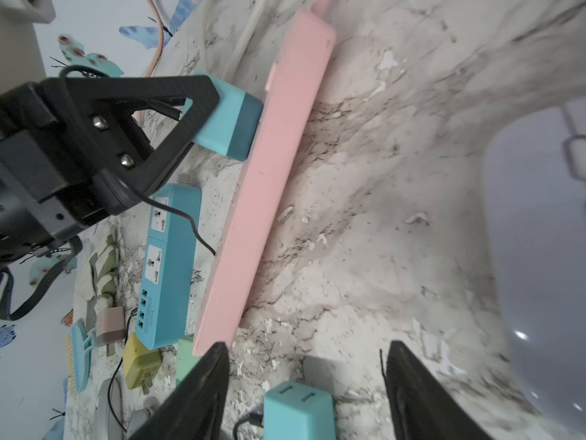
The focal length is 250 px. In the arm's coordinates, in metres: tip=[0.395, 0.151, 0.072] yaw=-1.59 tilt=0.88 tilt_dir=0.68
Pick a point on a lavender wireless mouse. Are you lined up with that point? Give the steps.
Lavender wireless mouse: pixel (579, 264)
Going straight down, the gripper lands at: (368, 326)
Error right in the image ≈ 0.083 m
Error up in the image ≈ 0.035 m
Image right, in the arm's axes = (cos(yaw), sin(yaw)) = (cos(-1.59), sin(-1.59)) = (-0.019, -1.000)
Image up, in the arm's axes = (-sin(yaw), cos(yaw)) = (1.000, -0.019)
Move = error right × image right + error up × image up = 0.083 × (-0.019, -1.000) + 0.035 × (1.000, -0.019) = (0.033, -0.084) m
New position = tip + move = (0.395, 0.151) + (0.033, -0.084) = (0.428, 0.067) m
Length of the move = √(0.033² + (-0.084)²) = 0.090 m
Lined up (within 0.02 m)? 0.090 ≥ 0.02, so no
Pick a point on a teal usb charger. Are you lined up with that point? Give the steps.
Teal usb charger: pixel (229, 125)
Going straight down, the gripper lands at: (368, 326)
Error right in the image ≈ -0.057 m
Error up in the image ≈ 0.109 m
Image right, in the arm's axes = (cos(yaw), sin(yaw)) = (cos(-1.59), sin(-1.59)) = (-0.019, -1.000)
Image up, in the arm's axes = (-sin(yaw), cos(yaw)) = (1.000, -0.019)
Move = error right × image right + error up × image up = -0.057 × (-0.019, -1.000) + 0.109 × (1.000, -0.019) = (0.110, 0.055) m
New position = tip + move = (0.395, 0.151) + (0.110, 0.055) = (0.505, 0.206) m
Length of the move = √(0.110² + 0.055²) = 0.123 m
Lined up (within 0.02 m)? 0.123 ≥ 0.02, so no
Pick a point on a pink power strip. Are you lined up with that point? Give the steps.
Pink power strip: pixel (270, 180)
Going straight down, the gripper lands at: (368, 326)
Error right in the image ≈ -0.047 m
Error up in the image ≈ 0.081 m
Image right, in the arm's axes = (cos(yaw), sin(yaw)) = (cos(-1.59), sin(-1.59)) = (-0.019, -1.000)
Image up, in the arm's axes = (-sin(yaw), cos(yaw)) = (1.000, -0.019)
Move = error right × image right + error up × image up = -0.047 × (-0.019, -1.000) + 0.081 × (1.000, -0.019) = (0.082, 0.045) m
New position = tip + move = (0.395, 0.151) + (0.082, 0.045) = (0.477, 0.196) m
Length of the move = √(0.082² + 0.045²) = 0.094 m
Lined up (within 0.02 m)? 0.094 ≥ 0.02, so no
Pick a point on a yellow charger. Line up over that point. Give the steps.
Yellow charger: pixel (141, 366)
Going straight down, the gripper lands at: (368, 326)
Error right in the image ≈ -0.257 m
Error up in the image ≈ -0.074 m
Image right, in the arm's axes = (cos(yaw), sin(yaw)) = (cos(-1.59), sin(-1.59)) = (-0.019, -1.000)
Image up, in the arm's axes = (-sin(yaw), cos(yaw)) = (1.000, -0.019)
Move = error right × image right + error up × image up = -0.257 × (-0.019, -1.000) + (-0.074) × (1.000, -0.019) = (-0.069, 0.258) m
New position = tip + move = (0.395, 0.151) + (-0.069, 0.258) = (0.326, 0.409) m
Length of the move = √((-0.069)² + 0.258²) = 0.267 m
Lined up to begin with (within 0.02 m)? 0.267 ≥ 0.02, so no
